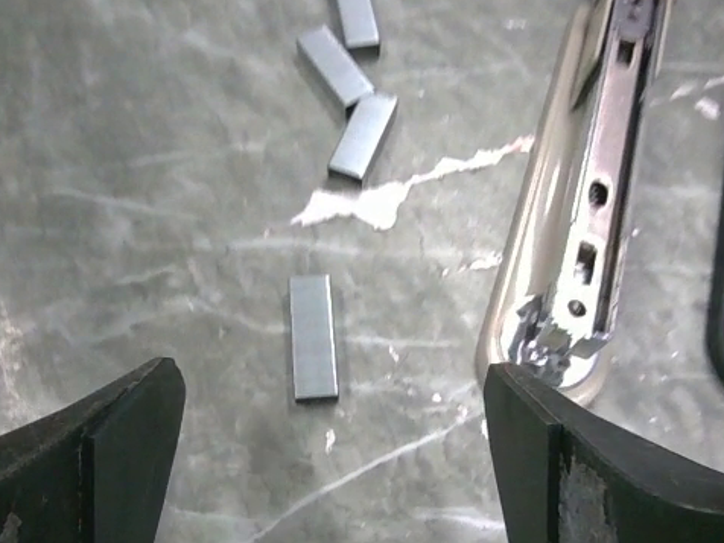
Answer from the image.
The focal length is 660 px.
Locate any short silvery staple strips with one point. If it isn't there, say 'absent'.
(314, 336)
